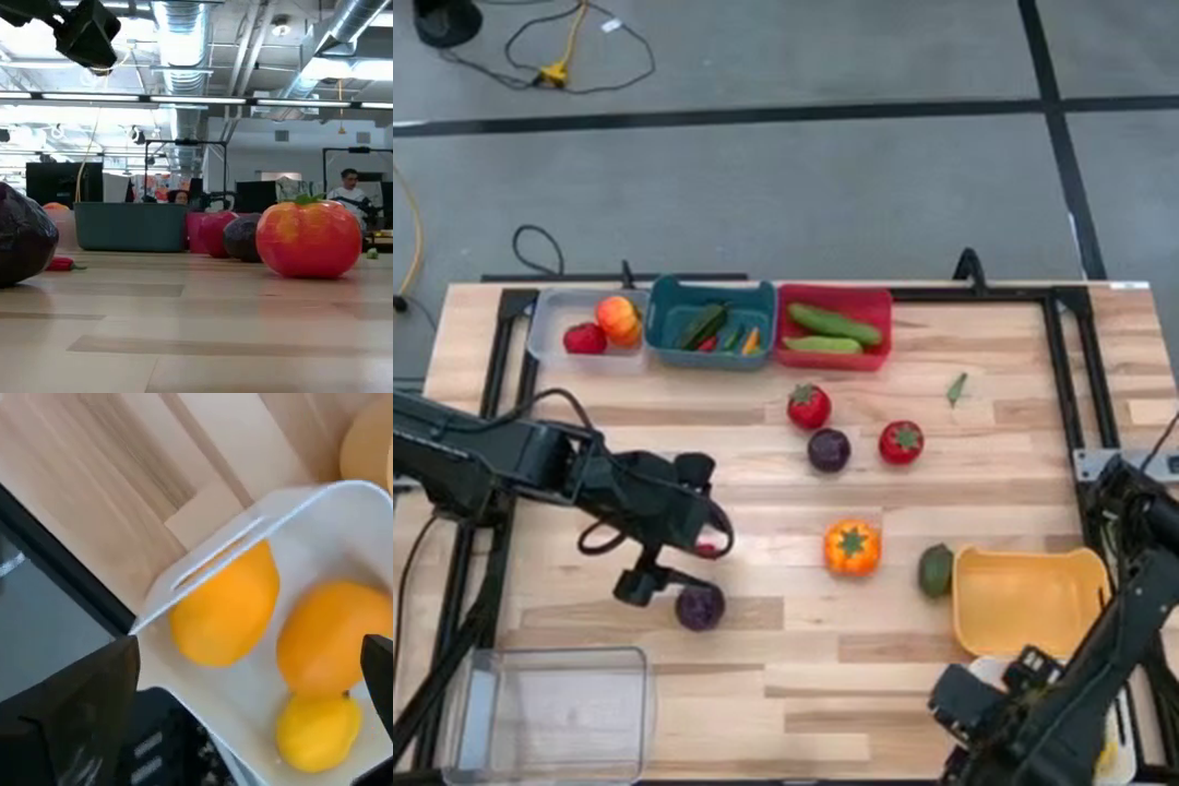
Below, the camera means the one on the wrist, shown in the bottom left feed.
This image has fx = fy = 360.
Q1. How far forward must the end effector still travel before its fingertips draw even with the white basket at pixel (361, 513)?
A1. Around 8.1 cm forward.

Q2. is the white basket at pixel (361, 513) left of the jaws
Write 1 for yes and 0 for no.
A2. 0

